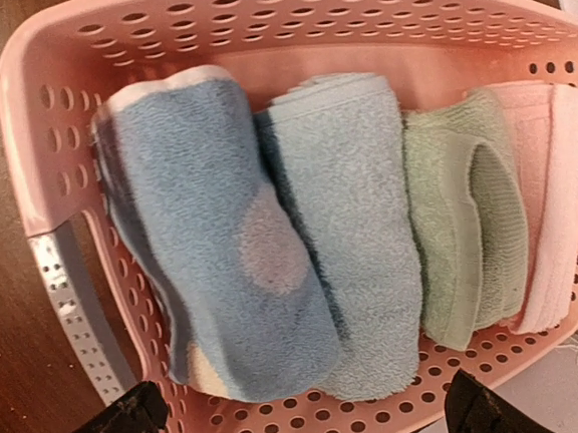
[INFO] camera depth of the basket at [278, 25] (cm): 13.1
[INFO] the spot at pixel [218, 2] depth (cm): 9.7
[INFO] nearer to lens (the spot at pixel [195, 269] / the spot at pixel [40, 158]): spot at pixel [40, 158]
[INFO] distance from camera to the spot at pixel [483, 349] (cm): 18.8
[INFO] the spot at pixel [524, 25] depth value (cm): 13.0
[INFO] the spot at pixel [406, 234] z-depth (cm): 14.7
